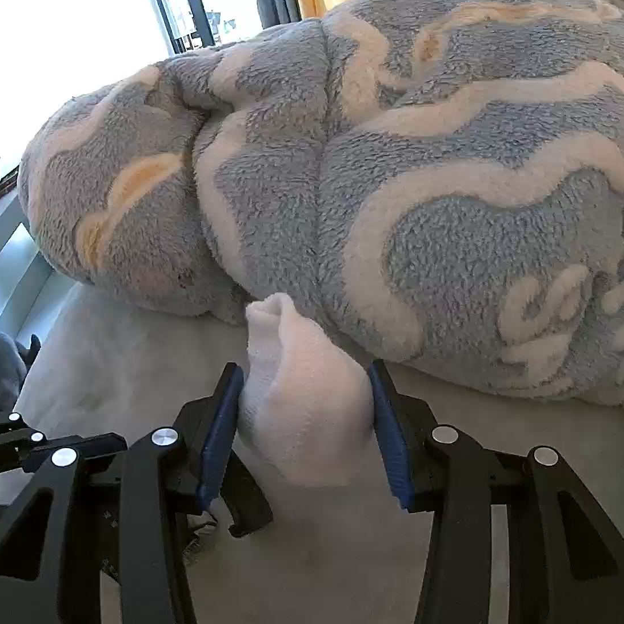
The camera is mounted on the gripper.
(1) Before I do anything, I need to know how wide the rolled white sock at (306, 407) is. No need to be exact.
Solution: ~4cm
